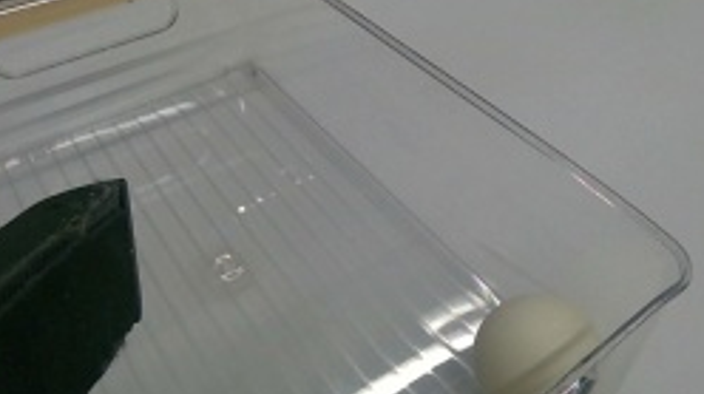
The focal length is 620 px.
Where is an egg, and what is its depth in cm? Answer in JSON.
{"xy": [535, 338], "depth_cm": 17.6}
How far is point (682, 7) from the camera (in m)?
0.402
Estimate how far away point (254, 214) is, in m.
0.262
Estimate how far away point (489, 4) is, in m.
0.399
